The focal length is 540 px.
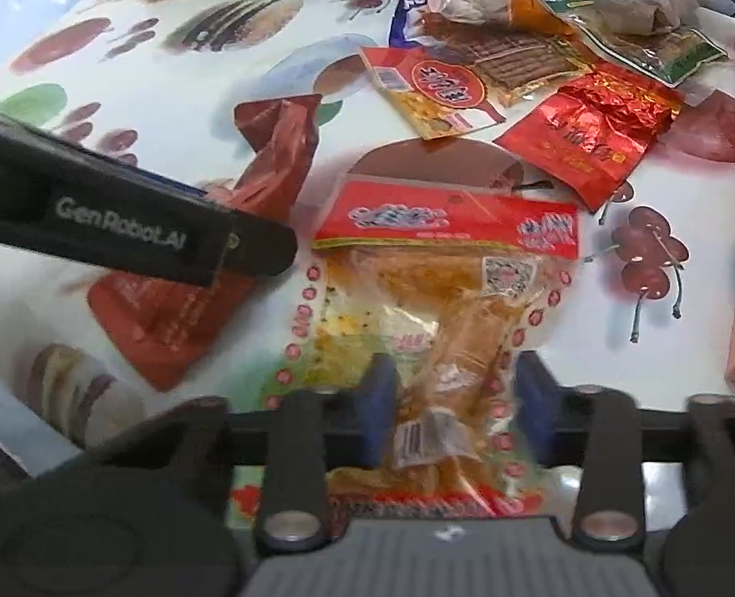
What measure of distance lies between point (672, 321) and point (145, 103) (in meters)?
0.31

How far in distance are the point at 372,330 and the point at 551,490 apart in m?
0.07

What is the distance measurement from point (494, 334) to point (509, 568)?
106mm

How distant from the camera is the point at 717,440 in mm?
68

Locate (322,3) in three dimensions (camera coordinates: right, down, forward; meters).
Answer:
(-0.040, -0.220, 0.365)

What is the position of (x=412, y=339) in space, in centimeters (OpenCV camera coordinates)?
(1.3, 1.2, 15.8)

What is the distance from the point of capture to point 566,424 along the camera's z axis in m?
0.09

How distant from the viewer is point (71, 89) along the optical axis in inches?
12.98

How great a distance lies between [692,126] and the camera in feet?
0.78

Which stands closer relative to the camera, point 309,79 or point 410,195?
point 410,195

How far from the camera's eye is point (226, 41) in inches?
13.67

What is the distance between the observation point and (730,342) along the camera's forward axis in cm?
16.0

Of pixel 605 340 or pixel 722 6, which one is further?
pixel 722 6

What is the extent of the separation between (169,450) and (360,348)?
87 mm

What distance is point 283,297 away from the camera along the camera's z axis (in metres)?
0.20

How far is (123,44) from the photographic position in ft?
1.22

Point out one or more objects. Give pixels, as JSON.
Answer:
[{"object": "overlapped clear snack bag", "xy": [437, 293]}]
